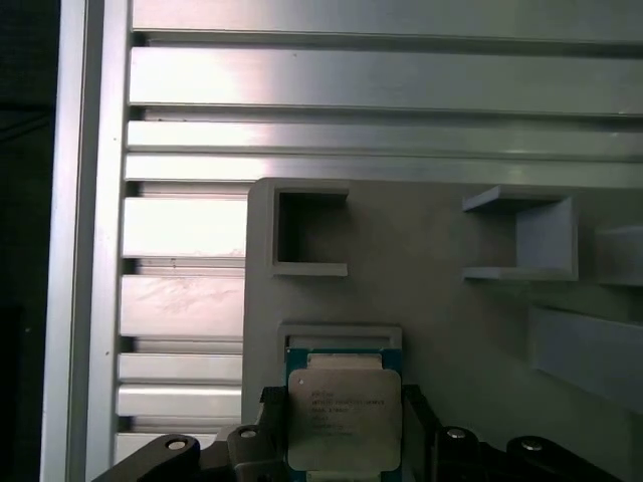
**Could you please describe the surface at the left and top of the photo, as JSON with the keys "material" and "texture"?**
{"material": "silvery metal", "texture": "long parallel grooves"}

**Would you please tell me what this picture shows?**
A black gripper holds a computer processor over a grey fixture with raised walls, which rests on a grooved metal surface.

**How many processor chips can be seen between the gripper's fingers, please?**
There is one processor chip between the gripper's fingers.

**Roughly how far is the grey fixture plate at <442, 332> from the cpu at <344, 423> in the actual scene?**
about 7.4 centimeters

